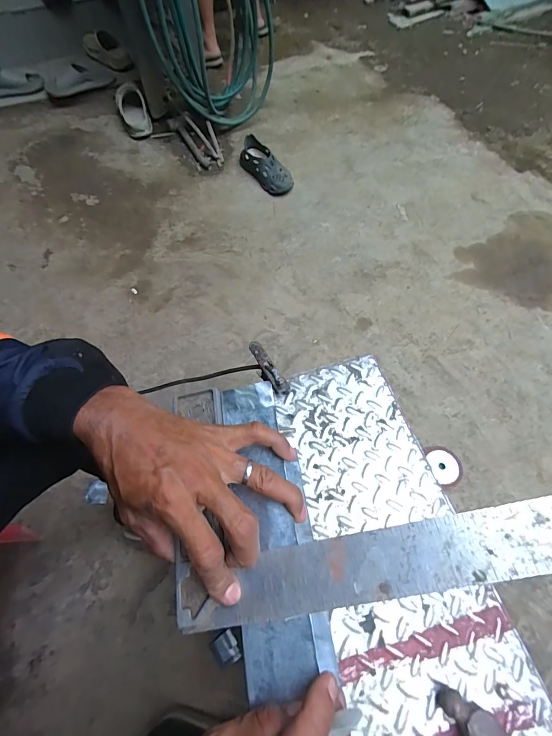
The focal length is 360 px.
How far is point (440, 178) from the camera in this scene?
1.353 metres

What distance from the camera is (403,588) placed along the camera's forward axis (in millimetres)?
255

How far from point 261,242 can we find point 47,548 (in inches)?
39.09

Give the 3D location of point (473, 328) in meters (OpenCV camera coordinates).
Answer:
(0.561, -0.115, 1.035)

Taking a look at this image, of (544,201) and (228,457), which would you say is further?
(544,201)

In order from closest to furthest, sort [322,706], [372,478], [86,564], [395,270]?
1. [322,706]
2. [372,478]
3. [86,564]
4. [395,270]

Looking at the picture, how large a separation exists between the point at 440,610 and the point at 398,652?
0.242 feet

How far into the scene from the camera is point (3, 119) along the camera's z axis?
1.313 meters

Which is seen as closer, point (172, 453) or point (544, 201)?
point (172, 453)

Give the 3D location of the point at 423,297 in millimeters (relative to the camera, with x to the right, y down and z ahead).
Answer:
(445, -214, 1091)

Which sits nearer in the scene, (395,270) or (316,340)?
(316,340)

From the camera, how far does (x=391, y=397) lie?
0.624 m

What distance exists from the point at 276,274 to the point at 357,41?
6.180ft

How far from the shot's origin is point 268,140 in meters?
1.441

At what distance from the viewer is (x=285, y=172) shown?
1.271 meters

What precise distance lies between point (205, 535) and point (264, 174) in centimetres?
128.8

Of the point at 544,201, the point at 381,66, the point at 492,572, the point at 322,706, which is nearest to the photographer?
the point at 322,706

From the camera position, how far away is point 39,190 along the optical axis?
124.0 cm

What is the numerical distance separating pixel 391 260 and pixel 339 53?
157.4 centimetres

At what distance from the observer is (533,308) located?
3.482ft

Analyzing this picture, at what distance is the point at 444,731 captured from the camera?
1.421 ft

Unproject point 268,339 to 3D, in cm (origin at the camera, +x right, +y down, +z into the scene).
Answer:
(-2.3, -8.4, 103.6)

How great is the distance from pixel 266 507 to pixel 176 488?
83mm
